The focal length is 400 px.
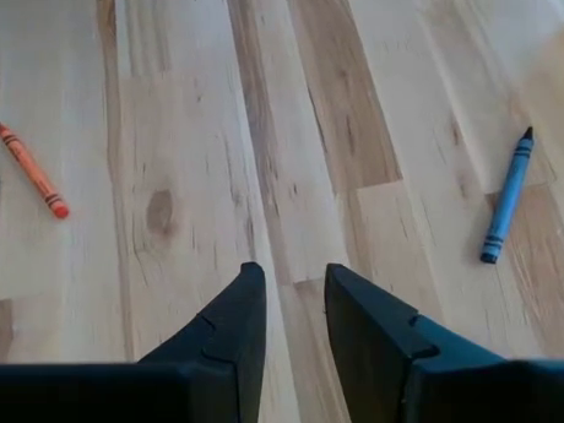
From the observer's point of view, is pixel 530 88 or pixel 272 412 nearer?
pixel 272 412

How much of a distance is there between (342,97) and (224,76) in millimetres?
84

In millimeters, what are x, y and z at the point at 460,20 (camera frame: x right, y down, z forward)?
(125, -134, 284)

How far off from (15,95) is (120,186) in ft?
0.394

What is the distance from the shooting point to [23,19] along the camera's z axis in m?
0.308

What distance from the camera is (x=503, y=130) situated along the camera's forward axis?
0.257 meters

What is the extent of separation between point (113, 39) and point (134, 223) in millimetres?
150

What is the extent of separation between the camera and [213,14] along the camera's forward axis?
29.8cm

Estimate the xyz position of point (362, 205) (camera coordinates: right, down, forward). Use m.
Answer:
(0.049, -0.004, 0.246)

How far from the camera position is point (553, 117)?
0.257m

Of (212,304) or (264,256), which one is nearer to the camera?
(212,304)

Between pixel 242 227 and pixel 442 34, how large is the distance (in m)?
0.193

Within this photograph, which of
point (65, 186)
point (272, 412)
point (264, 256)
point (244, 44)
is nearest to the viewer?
point (272, 412)

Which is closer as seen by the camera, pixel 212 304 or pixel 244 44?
pixel 212 304

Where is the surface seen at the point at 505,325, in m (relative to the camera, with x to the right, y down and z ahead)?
(0.121, 0.062, 0.221)

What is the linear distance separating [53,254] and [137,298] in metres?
0.065

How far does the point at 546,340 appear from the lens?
21.8 centimetres

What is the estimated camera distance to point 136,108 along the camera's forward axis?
27.6 centimetres

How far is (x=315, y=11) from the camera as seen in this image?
0.963 feet

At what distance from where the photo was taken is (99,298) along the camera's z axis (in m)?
0.236

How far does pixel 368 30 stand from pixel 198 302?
0.220 metres

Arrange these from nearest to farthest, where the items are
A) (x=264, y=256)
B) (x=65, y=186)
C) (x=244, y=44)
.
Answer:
(x=264, y=256)
(x=65, y=186)
(x=244, y=44)

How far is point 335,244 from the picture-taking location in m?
0.240
